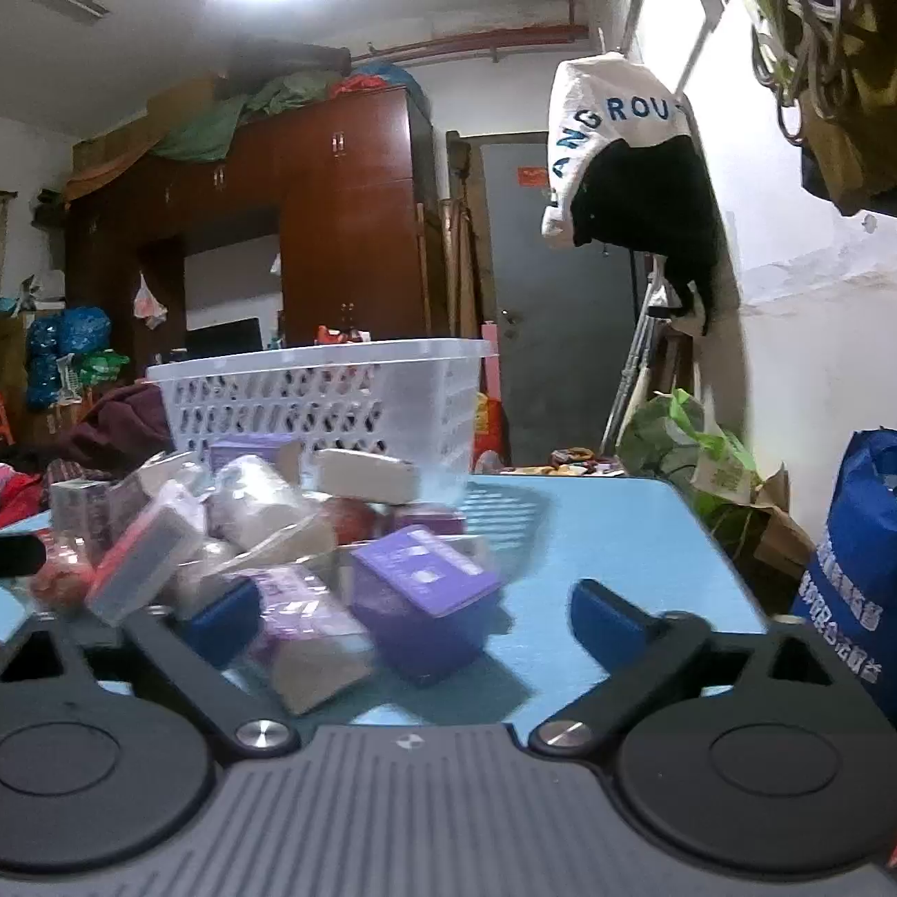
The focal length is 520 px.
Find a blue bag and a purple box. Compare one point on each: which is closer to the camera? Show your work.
Blue bag: pixel (84, 328), depth: about 269.7 cm
Purple box: pixel (425, 602), depth: about 17.3 cm
Depths: 17.3 < 269.7
Closer: purple box
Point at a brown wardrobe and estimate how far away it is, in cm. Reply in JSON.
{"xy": [341, 176], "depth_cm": 238.3}
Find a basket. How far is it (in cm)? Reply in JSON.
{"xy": [398, 397], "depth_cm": 33.5}
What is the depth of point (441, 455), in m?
0.364
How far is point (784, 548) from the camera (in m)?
0.595
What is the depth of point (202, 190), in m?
2.588
